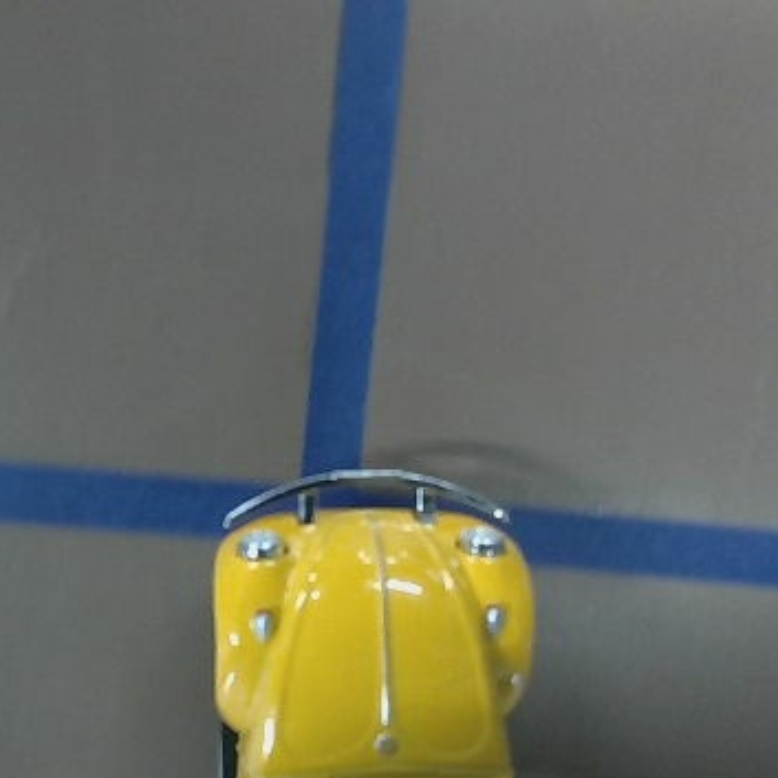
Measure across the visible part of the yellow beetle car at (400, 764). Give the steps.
True span ≈ 3.8 cm
Edges: (236, 764), (510, 764)
Apparent span = 510 − 236 = 274 px
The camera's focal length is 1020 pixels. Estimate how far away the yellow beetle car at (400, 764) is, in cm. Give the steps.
Depth = focal length × true span ÷ apparent span = 1020 × 3.8 ÷ 274 = 14.1 cm
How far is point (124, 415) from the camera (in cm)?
17.3
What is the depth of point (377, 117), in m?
0.170
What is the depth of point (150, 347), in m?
0.172
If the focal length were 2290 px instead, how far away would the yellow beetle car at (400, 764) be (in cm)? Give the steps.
Depth = focal length × true span ÷ apparent span = 2290 × 3.8 ÷ 274 = 31.8 cm
